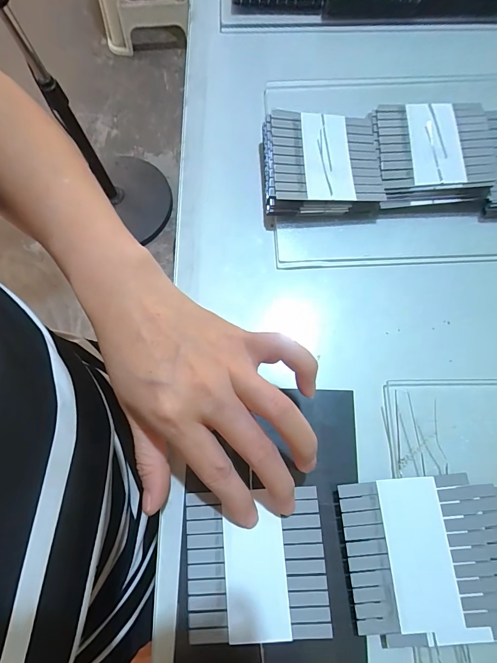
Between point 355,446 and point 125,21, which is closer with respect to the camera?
point 355,446

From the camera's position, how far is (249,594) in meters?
0.19

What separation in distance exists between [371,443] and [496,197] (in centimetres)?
19.9

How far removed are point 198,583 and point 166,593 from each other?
0.02 metres

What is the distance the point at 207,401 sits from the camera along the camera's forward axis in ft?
0.58

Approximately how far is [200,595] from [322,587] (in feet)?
0.23

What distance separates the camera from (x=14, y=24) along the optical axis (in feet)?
2.41

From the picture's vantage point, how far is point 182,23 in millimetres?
1246

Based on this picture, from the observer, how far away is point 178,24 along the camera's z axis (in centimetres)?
125.3

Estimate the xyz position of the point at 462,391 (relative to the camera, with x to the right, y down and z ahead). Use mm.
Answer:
(140, 41, 231)

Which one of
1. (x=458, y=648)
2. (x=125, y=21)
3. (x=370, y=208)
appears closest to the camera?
(x=458, y=648)

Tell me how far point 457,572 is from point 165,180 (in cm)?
126.5

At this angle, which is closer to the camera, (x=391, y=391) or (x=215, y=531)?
(x=215, y=531)

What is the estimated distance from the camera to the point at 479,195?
266mm

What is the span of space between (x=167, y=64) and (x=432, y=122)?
1424mm

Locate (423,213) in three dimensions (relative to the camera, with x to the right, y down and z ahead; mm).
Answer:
(129, -85, 274)

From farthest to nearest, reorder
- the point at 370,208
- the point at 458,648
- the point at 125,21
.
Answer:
the point at 125,21 → the point at 370,208 → the point at 458,648

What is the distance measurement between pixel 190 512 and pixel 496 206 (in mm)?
298

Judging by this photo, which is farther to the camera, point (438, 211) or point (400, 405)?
point (438, 211)

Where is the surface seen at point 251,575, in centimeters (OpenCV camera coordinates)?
(0.2, 14.1, 19.2)

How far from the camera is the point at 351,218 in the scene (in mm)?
274

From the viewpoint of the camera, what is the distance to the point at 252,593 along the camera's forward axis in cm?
18.8

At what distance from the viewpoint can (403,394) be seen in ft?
0.76
